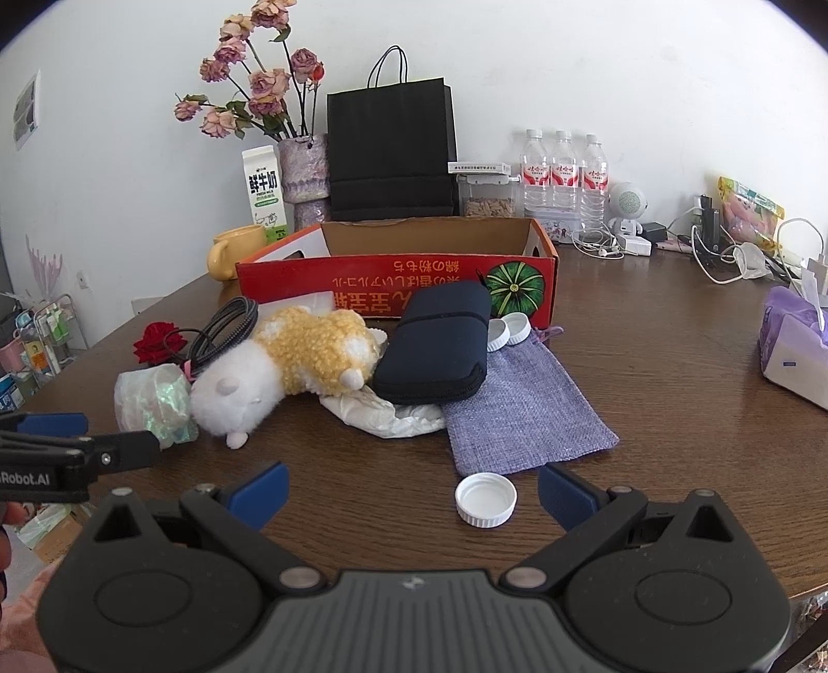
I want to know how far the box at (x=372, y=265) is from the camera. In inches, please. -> 13.6 inches
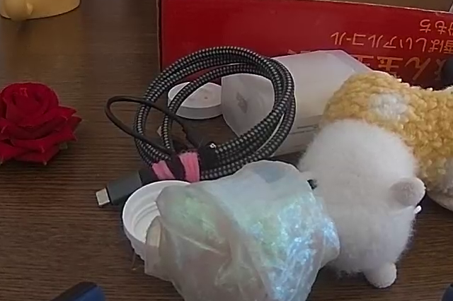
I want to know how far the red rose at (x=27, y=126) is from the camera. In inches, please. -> 10.5 inches
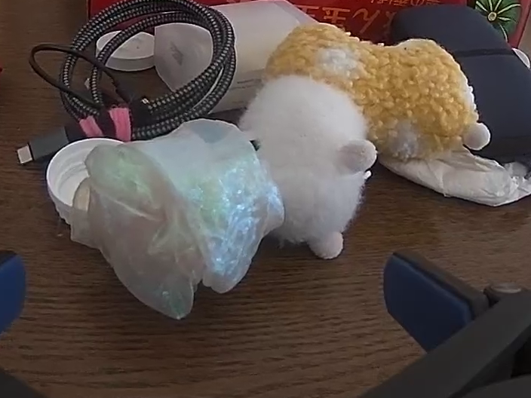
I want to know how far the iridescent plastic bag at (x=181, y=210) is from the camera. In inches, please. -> 6.4 inches
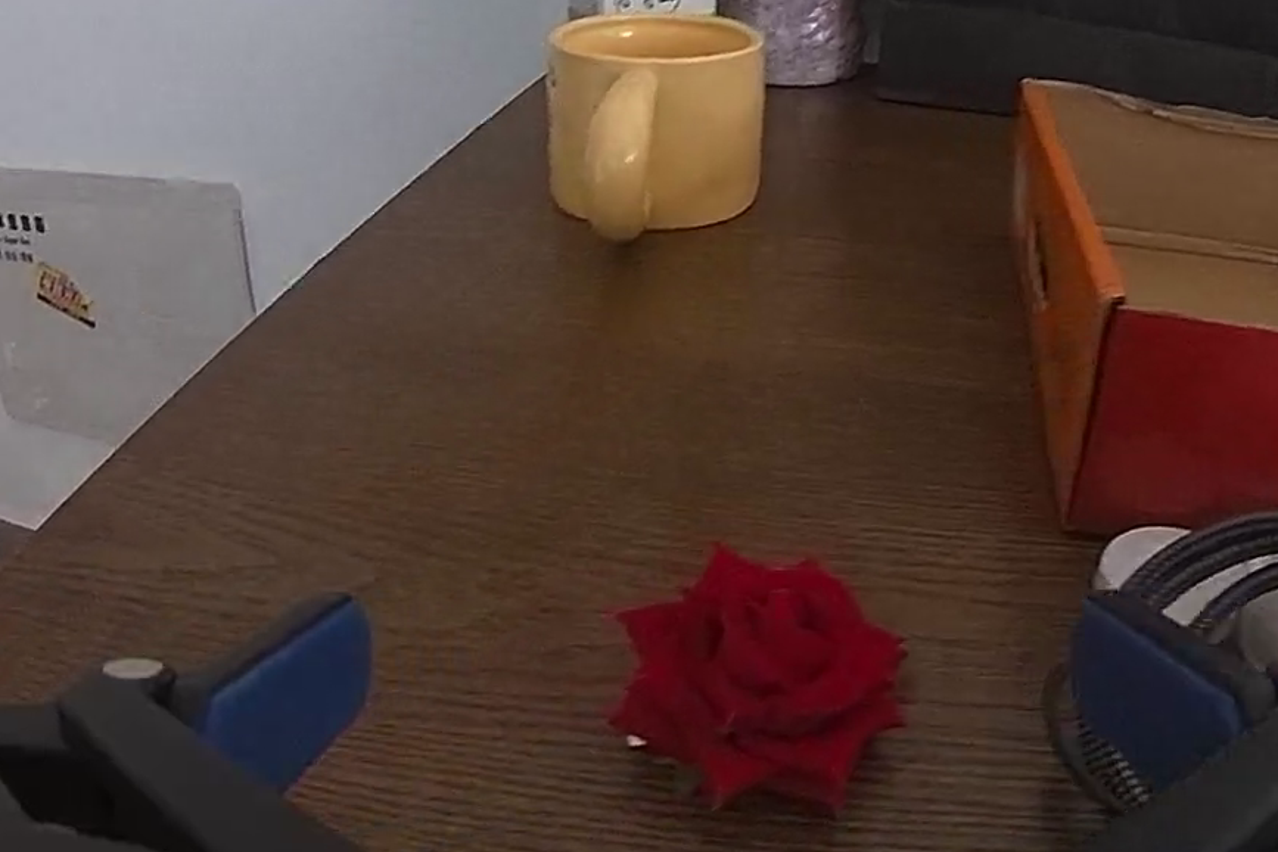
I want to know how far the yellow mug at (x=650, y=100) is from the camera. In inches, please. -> 16.6 inches
